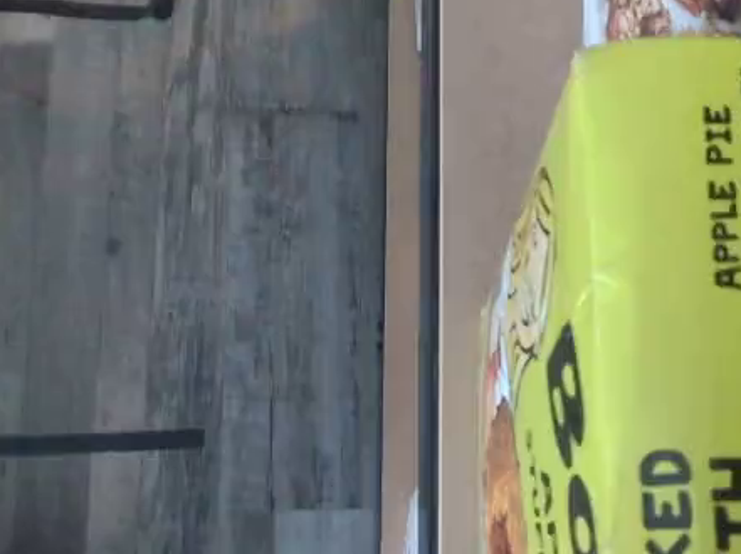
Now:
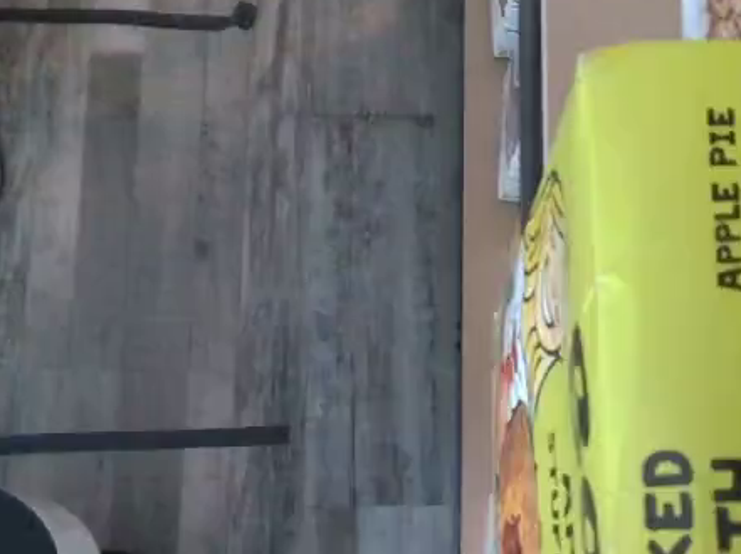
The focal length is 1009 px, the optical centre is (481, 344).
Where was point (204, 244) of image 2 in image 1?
[116, 241]
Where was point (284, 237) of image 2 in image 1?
[201, 234]
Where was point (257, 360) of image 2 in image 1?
[171, 360]
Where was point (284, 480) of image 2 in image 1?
[198, 485]
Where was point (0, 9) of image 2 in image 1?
out of view
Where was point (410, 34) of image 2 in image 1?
[333, 29]
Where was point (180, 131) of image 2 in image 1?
[91, 123]
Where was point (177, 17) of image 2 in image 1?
[89, 6]
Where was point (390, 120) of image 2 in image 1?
[312, 116]
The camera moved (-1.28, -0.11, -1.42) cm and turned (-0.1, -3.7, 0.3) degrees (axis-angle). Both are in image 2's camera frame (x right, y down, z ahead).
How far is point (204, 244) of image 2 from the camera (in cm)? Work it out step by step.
In image 1: (116, 241)
Lens distortion: small
With the camera's turn undone = (116, 241) rotated by (0.1, 3.7, -0.3) degrees = (188, 243)
Shift in x = 188 - 204 = -16 px
Pixels from centre = 188 - 481 = -293 px
Depth = (focal length · move right - pixels from centre · move ahead) / shift = (1009 · (-1.28) - (-293) · (-1.42)) / (-16) = (-1291.52 - 416.06) / (-16) = -1707.58 / (-16) = 106.7 cm
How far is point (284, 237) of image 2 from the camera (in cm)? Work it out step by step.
In image 1: (201, 234)
Lens distortion: small
With the camera's turn undone = (201, 234) rotated by (0.1, 3.7, -0.3) degrees = (269, 235)
Shift in x = 269 - 284 = -15 px
Pixels from centre = 269 - 481 = -212 px
Depth = (focal length · move right - pixels from centre · move ahead) / shift = (1009 · (-1.28) - (-212) · (-1.42)) / (-15) = (-1291.52 - 301.04) / (-15) = -1592.56 / (-15) = 106.2 cm
